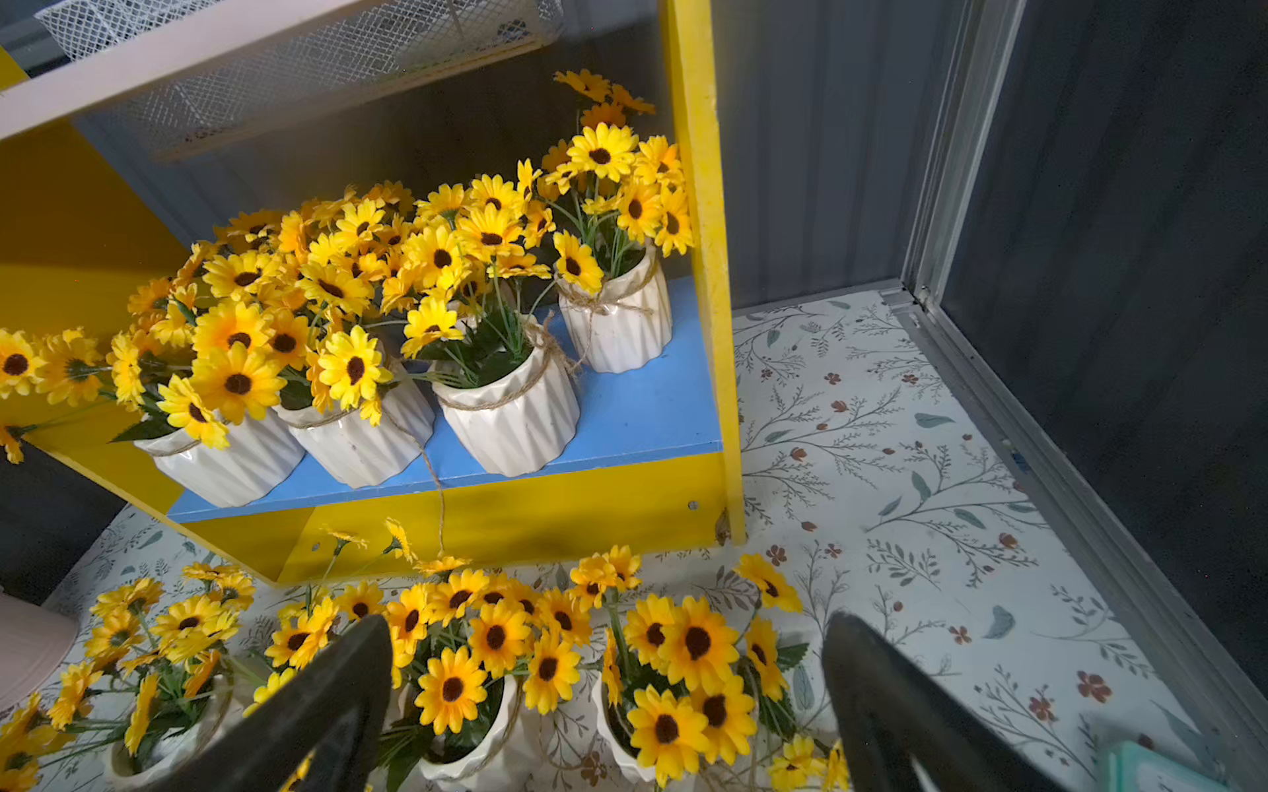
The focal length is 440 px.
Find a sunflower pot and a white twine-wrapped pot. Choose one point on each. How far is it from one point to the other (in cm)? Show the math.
Sunflower pot: pixel (512, 433), depth ≈ 30.3 cm
White twine-wrapped pot: pixel (499, 765), depth ≈ 29.1 cm
Difference across the image ≈ 20.2 cm
Depth difference = 30.3 − 29.1 = 1.2 cm
Straight-line distance = √(difference across the image² + depth difference²) = √(20.2² + 1.2²) = 20.2 cm
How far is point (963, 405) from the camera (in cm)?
44.6
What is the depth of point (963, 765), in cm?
6.4
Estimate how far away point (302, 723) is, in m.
0.066
